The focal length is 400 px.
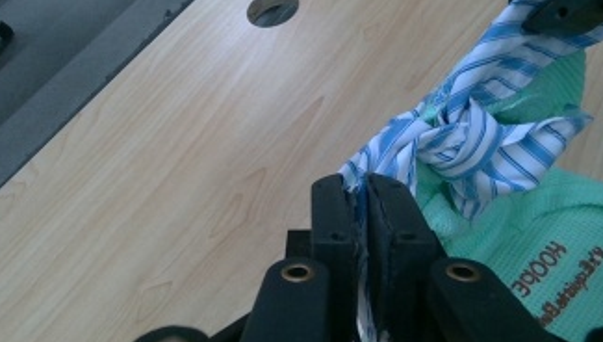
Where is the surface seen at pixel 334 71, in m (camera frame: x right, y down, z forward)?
(0.026, -0.078, 0.318)

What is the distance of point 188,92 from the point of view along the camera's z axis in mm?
343

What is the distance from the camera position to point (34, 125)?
3.993ft

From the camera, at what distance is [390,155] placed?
9.6 centimetres

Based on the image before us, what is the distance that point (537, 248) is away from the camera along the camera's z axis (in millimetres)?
216

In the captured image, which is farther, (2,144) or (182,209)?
(2,144)

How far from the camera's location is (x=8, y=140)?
121.2cm

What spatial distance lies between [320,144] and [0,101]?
1.415 meters

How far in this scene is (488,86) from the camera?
12.2 cm

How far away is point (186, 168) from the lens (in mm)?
305

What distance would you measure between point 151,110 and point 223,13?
0.381ft

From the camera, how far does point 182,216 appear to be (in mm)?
285

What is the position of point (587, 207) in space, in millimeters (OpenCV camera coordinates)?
(160, 20, 218)

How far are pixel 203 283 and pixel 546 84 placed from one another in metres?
0.216

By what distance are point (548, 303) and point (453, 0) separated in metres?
0.241

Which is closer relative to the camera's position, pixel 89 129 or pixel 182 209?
pixel 182 209
